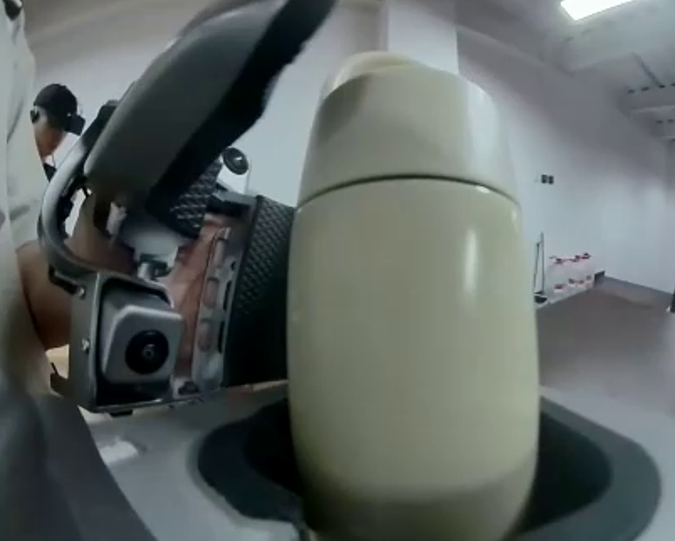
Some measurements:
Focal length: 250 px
What's the length of the vector from the surface at <444, 227> to the surface at <304, 365>?

5.5 centimetres

What's the camera's distance to the surface at <380, 259>?

6.2 centimetres

Please determine how far apart the surface at <408, 261> and the surface at <380, 259> are.

0.7 centimetres

What's the camera's distance to the surface at <304, 365>?

7.4 centimetres

Camera distance of the surface at <259, 140>?

151.9 centimetres

Compute the depth of the surface at <408, 261> in camera coordinates.

5.9 centimetres

Could you tell me how far apart the surface at <457, 377> and the surface at <259, 140> really are?

176.2 centimetres

So how far away from us is the surface at <605, 435> in this picture?

4.2 centimetres

